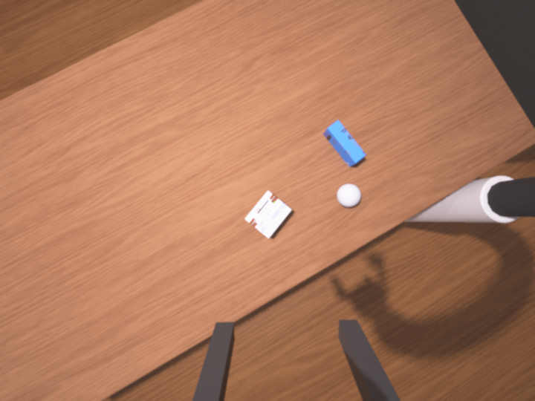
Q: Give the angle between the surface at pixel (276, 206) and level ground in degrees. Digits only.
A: 0
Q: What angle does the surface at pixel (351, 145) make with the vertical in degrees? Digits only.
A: 90
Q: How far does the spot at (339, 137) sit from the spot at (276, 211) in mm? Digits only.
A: 178
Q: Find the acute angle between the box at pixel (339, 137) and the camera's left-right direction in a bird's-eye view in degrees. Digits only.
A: 52
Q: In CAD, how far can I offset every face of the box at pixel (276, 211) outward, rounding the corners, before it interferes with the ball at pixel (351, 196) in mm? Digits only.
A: 90
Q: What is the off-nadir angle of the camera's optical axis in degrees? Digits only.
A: 5
